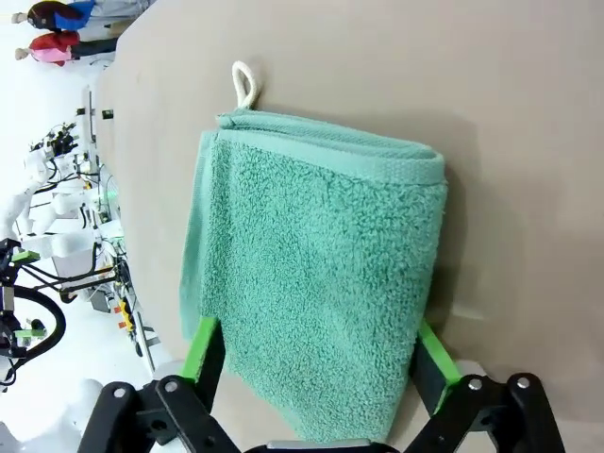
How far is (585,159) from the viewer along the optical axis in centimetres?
7.6

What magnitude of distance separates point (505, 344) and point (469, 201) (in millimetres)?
56

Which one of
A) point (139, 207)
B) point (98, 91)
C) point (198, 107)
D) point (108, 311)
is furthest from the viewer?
point (108, 311)

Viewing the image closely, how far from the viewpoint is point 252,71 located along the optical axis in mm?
197

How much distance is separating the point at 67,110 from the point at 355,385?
17.204 ft

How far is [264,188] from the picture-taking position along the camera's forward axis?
0.16m

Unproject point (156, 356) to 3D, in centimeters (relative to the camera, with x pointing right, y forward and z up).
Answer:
(-92.8, 192.2, -77.9)

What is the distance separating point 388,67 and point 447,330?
109mm

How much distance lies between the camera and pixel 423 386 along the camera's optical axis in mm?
111

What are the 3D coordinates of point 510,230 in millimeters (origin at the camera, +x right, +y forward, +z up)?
(70, 102, 0)

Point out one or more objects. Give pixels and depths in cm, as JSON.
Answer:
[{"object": "green towel", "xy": [321, 284], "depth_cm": 13.9}]

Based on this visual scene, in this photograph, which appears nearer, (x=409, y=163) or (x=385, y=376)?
(x=409, y=163)

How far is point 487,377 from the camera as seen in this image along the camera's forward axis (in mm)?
90

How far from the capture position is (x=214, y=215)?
7.89 inches

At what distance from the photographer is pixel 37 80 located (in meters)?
3.33

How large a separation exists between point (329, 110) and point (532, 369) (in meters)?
0.14

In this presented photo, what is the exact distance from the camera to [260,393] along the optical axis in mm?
196

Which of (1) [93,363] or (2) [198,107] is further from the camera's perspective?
(1) [93,363]
